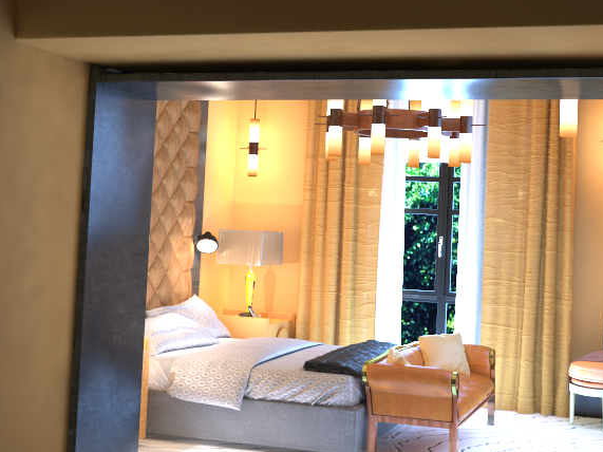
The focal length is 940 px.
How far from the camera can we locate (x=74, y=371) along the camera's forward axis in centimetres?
455

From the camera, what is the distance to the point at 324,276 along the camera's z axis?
840cm

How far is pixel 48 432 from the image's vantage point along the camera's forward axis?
4.40 meters

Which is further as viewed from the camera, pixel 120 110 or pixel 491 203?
pixel 491 203

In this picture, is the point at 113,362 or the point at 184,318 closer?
the point at 113,362

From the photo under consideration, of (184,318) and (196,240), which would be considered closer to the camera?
(184,318)

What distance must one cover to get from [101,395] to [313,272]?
3.88m

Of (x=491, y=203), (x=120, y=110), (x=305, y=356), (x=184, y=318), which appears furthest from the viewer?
(x=491, y=203)

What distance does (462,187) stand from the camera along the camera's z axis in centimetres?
808

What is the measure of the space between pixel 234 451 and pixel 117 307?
5.72 ft

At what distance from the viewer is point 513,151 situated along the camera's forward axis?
310 inches

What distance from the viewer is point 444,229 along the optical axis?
846 cm

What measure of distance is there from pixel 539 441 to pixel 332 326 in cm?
231

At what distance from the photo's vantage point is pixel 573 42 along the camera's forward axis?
11.5 feet

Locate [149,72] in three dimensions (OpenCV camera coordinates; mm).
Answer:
(-758, -770, 4726)

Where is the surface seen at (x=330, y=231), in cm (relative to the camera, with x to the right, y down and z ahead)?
(26, 5, 836)

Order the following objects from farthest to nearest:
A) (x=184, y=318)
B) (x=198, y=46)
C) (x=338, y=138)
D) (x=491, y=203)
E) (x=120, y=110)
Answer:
(x=491, y=203) → (x=184, y=318) → (x=338, y=138) → (x=120, y=110) → (x=198, y=46)

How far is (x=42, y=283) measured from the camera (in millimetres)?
4310

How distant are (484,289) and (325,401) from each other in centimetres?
249

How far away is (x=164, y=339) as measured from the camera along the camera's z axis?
6760 millimetres

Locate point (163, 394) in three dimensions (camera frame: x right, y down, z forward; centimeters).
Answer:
(-91, 112, 637)

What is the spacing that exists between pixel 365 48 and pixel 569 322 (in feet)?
14.9

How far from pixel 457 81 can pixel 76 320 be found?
211 cm
